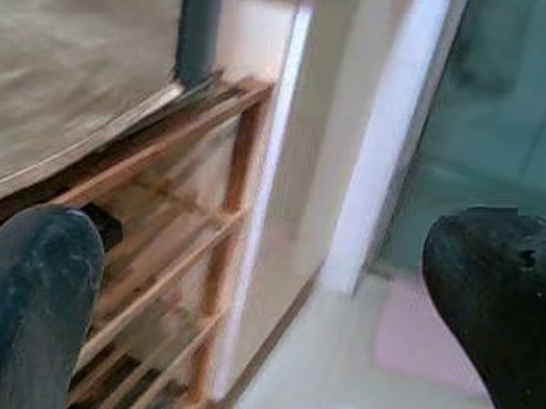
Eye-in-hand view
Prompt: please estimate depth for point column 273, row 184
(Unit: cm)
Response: Measured from the camera, point column 273, row 184 is 83.7 centimetres away.

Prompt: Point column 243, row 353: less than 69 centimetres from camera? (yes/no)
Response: No.

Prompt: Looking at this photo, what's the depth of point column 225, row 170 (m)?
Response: The estimated depth of point column 225, row 170 from the camera is 0.824 metres.

